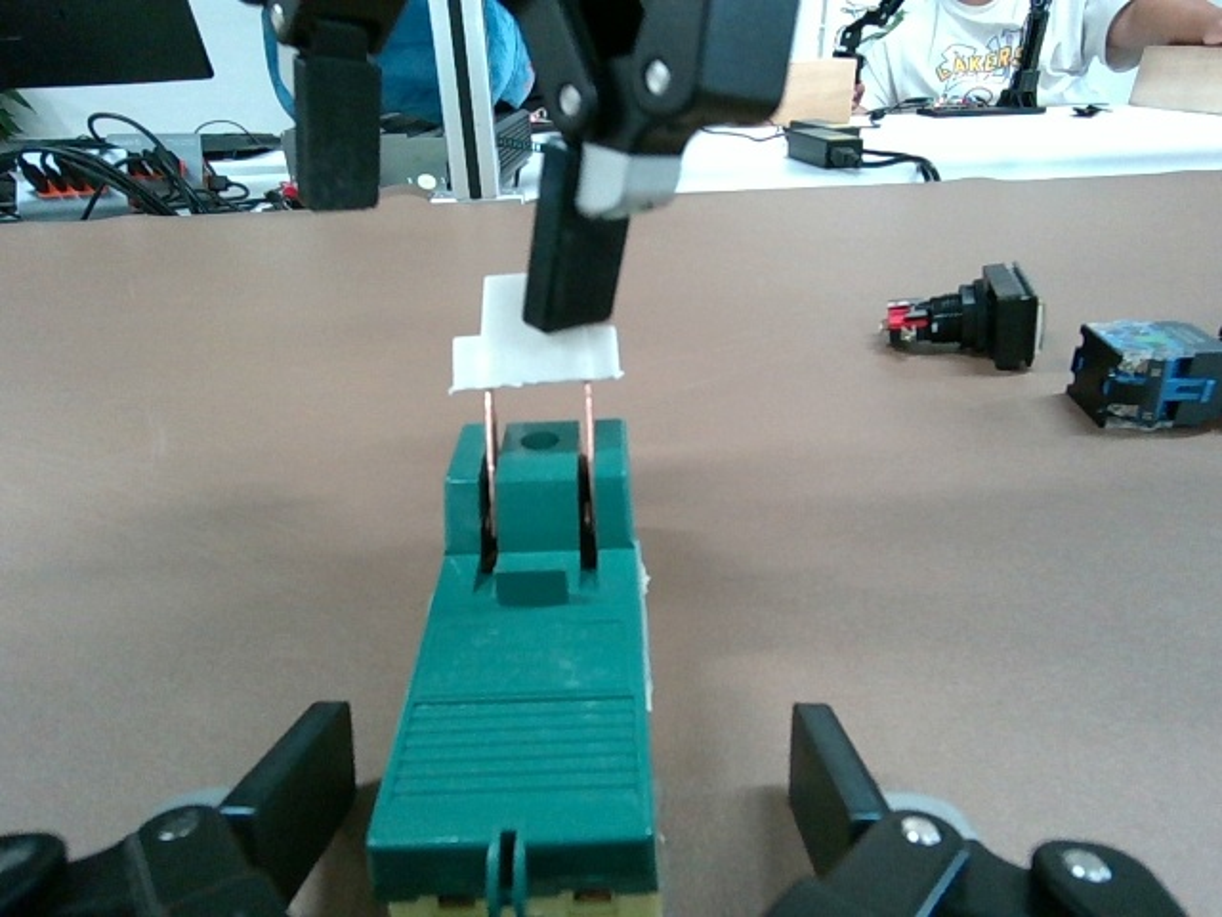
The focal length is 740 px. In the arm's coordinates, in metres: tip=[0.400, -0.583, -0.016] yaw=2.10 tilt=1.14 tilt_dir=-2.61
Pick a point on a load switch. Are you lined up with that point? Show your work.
Load switch: at (526, 719)
Where the gripper would land if lowered vertically: (570, 746)
Offset right in the picture ≈ -0.004 m
Offset up in the picture ≈ -0.024 m (as if seen from straight overhead; perspective puts the point's pixel above the landing spot)
Picture right, in the arm's axes = (cos(yaw), sin(yaw)) = (cos(2.10), sin(2.10)) = (-0.505, 0.863)
Picture up, in the arm's axes = (-sin(yaw), cos(yaw)) = (-0.863, -0.505)
Move = offset right × picture right + offset up × picture up = -0.004 × (-0.505, 0.863) + (-0.024) × (-0.863, -0.505) = (0.023, 0.009) m
New position = tip + move = (0.400, -0.583) + (0.023, 0.009) = (0.423, -0.574) m
Length of the move = √(0.023² + 0.009²) = 0.025 m
Lined up (within 0.02 m)? 0.025 ≥ 0.02, so no
